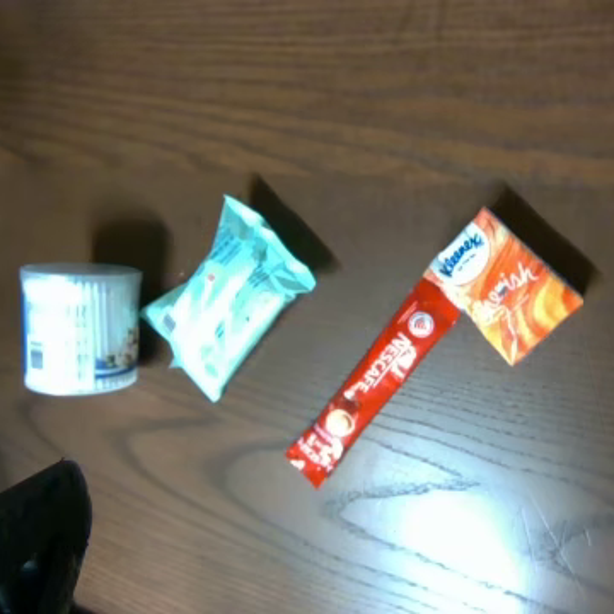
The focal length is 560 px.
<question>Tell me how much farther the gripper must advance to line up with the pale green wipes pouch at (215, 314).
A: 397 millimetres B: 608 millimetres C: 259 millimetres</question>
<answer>C</answer>
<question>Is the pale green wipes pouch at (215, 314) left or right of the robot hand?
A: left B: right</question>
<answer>A</answer>
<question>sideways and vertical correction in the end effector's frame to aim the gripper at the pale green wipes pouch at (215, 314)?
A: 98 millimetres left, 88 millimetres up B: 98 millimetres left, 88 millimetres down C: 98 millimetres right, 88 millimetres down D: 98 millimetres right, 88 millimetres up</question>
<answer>B</answer>
